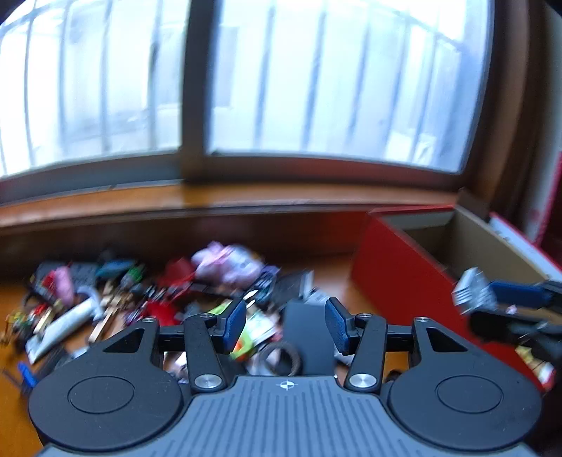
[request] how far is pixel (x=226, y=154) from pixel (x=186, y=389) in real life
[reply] They're about 0.415 metres apart.
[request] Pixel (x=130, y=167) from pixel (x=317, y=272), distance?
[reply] Around 0.386 metres, point to point.
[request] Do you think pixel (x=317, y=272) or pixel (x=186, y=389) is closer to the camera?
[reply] Pixel (x=186, y=389) is closer.
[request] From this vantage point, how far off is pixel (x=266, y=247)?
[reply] The depth is 0.419 metres.
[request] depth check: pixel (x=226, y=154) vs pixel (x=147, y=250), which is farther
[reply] That would be pixel (x=226, y=154).
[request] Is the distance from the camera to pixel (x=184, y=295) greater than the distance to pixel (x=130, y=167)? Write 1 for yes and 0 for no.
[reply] 0
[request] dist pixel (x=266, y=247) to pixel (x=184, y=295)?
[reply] Roughly 0.160 metres.
